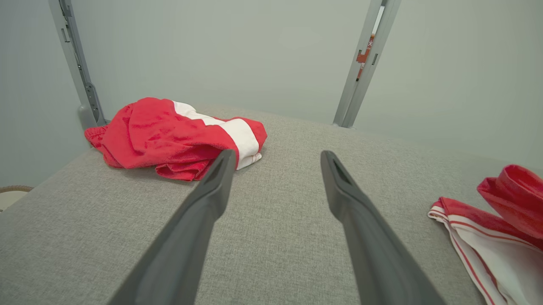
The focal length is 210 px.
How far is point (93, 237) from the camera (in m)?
0.189
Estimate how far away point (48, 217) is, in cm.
19.9
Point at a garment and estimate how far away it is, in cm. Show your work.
Pixel: (157, 134)
Edges: (104, 125), (261, 157)
Span in the image = √((261 − 104)² + (157 − 125)²) = 160 px
Actual span ≈ 23.2 cm
Distance = focal length × actual span ÷ span in the image = 210 × 23.2 ÷ 160 = 30.4 cm
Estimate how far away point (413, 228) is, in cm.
23.5
